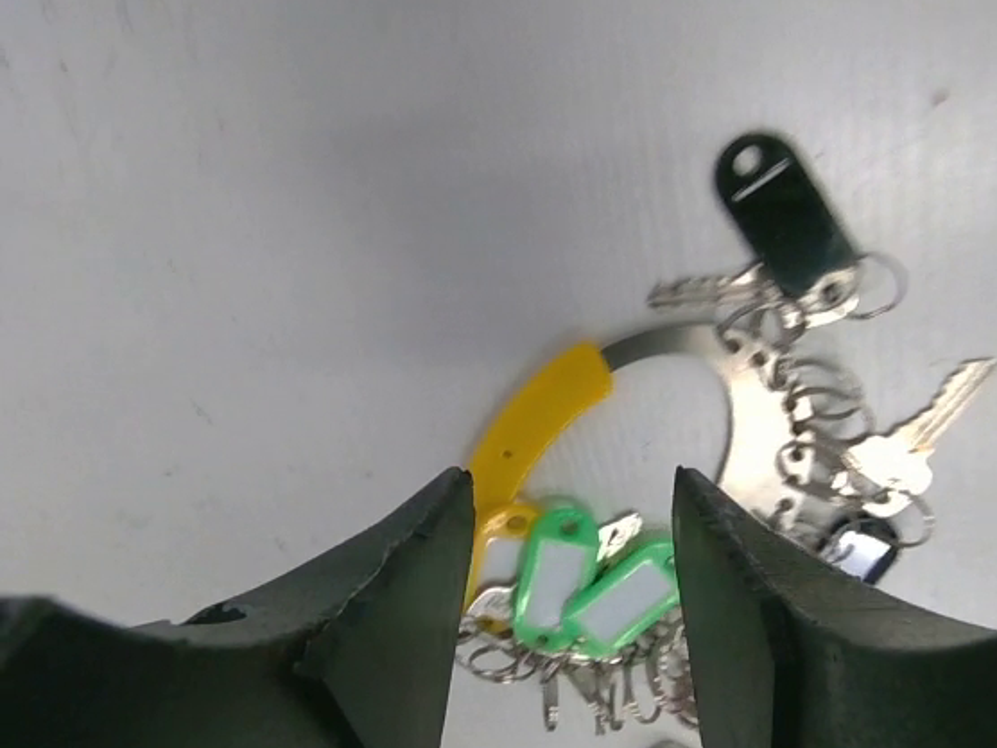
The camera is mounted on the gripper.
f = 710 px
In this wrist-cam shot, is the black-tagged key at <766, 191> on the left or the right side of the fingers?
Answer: right
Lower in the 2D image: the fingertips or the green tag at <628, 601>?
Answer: the green tag at <628, 601>
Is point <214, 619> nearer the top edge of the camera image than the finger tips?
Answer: no
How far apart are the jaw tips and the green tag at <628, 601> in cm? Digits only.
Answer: 8.7
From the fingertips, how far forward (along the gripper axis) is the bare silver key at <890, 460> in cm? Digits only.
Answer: 3.3
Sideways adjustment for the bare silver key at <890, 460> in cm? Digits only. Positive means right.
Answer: 8.9
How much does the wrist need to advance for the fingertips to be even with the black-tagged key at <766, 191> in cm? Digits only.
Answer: 7.0
